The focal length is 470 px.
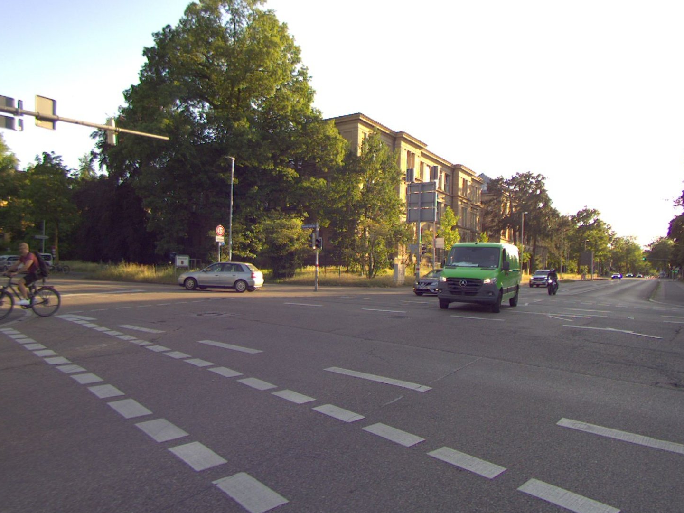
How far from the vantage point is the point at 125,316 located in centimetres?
1102

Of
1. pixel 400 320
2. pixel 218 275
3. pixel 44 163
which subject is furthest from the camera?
pixel 44 163

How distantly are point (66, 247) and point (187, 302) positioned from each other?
60418 millimetres

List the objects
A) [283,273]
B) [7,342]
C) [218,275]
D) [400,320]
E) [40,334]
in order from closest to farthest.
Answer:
[7,342] → [40,334] → [400,320] → [218,275] → [283,273]

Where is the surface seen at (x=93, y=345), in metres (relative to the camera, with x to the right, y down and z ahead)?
(-4.02, 1.39, 7.36)

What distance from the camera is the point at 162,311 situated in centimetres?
1230

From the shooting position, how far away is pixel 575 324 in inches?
471

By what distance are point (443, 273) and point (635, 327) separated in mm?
5595

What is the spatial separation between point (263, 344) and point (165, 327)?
2744 millimetres

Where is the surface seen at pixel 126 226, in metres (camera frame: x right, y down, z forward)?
(-22.88, -3.07, 48.60)

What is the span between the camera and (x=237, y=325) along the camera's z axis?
994cm

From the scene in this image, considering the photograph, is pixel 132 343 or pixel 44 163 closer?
pixel 132 343

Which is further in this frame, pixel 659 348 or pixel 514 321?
pixel 514 321

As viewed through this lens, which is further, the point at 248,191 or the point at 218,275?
the point at 248,191

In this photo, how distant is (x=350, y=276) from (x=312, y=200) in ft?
40.2

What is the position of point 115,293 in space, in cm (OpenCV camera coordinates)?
(-821, 131, 1652)

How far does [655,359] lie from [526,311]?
7098 millimetres

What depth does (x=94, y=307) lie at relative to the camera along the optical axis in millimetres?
12913

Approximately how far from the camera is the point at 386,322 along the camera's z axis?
11.2 m

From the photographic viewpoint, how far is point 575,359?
25.2 ft

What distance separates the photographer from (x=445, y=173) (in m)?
71.8

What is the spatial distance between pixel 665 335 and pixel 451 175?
209 feet

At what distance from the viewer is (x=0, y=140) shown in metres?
64.8
